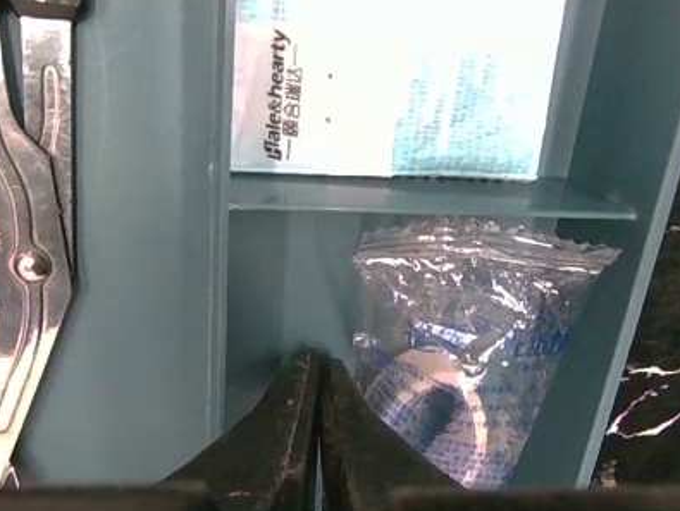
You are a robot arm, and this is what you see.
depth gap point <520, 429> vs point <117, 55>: 2 cm.
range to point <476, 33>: 13 cm.
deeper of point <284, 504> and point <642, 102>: Point <642, 102>.
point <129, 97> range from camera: 12 cm.
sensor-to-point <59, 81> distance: 12 cm.
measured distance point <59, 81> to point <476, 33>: 8 cm.
